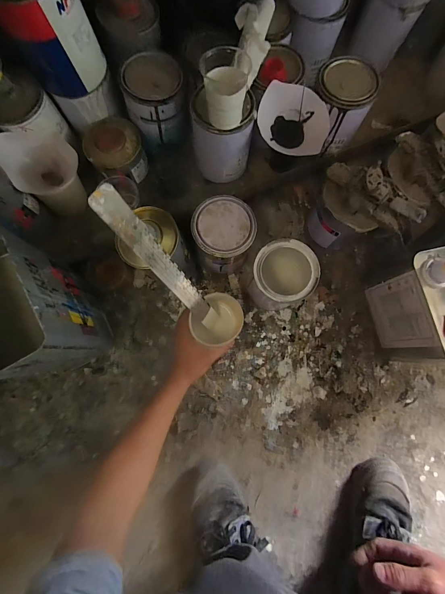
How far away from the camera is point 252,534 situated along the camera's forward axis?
450mm

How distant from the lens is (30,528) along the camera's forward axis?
0.504 meters

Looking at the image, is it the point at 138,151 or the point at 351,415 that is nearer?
the point at 138,151

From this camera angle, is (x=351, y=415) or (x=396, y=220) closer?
(x=396, y=220)

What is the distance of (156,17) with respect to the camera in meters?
0.477

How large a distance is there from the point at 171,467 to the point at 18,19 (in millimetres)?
694

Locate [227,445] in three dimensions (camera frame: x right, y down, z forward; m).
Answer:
(0.010, 0.281, 0.534)

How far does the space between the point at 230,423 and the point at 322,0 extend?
2.519 feet

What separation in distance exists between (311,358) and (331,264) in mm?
198

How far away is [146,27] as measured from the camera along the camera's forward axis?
467mm

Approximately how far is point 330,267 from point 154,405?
428 millimetres

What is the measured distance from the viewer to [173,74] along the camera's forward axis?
0.459 meters

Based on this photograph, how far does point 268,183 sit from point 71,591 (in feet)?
1.988

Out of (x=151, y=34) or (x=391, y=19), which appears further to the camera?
(x=391, y=19)

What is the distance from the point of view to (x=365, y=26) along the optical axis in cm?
55.8

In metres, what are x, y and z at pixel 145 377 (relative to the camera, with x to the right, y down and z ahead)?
(-0.151, 0.157, 0.552)

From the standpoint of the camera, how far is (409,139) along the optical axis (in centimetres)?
47.9

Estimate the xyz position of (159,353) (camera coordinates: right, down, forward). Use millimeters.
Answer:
(-126, 112, 562)

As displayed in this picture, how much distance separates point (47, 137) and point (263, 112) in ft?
1.186

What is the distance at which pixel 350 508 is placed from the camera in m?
0.517

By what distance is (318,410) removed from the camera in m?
0.549
